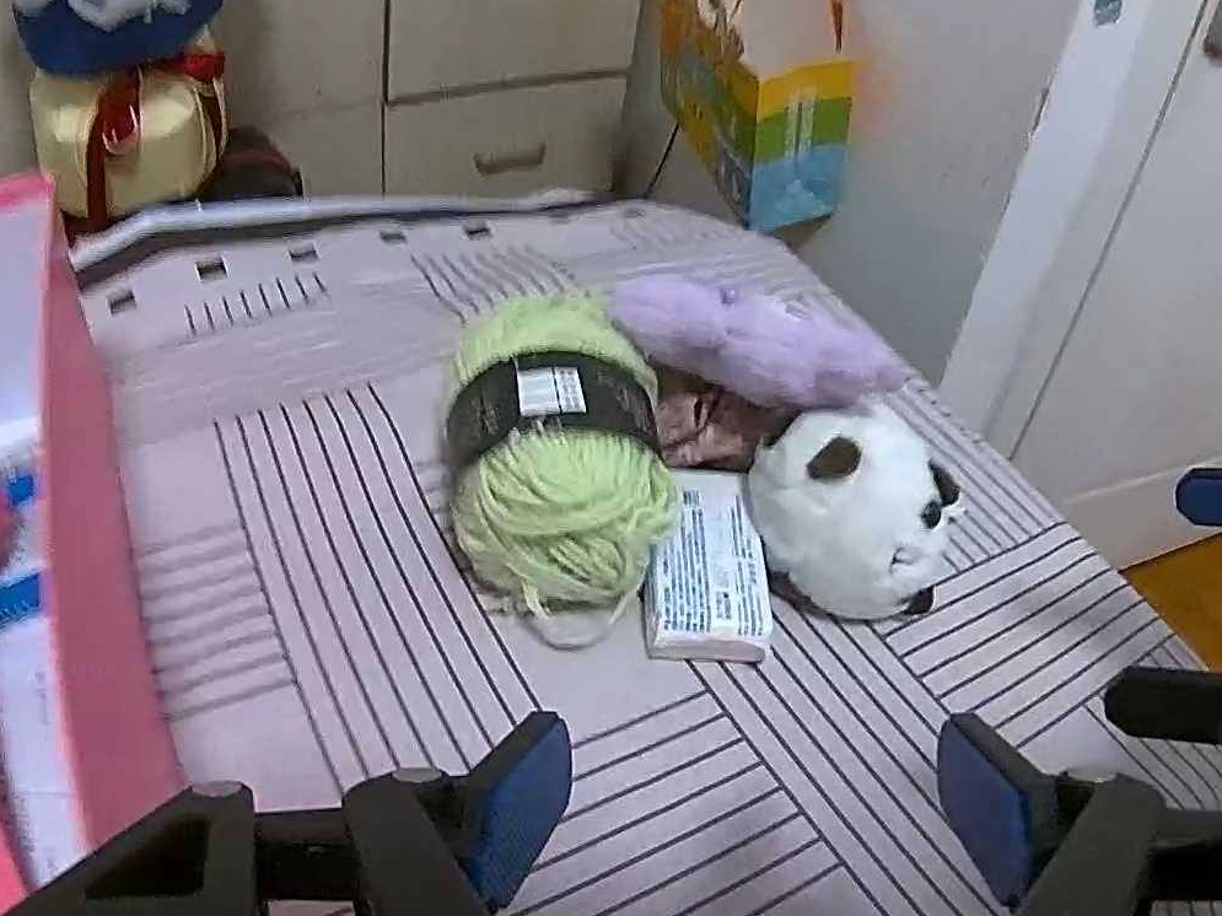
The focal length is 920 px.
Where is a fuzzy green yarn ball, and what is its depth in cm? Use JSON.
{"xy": [558, 485], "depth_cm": 27.8}
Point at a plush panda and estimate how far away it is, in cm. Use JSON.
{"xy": [852, 516], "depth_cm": 31.1}
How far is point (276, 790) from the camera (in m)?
0.247
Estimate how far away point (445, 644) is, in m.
0.301
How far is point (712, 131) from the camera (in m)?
0.869
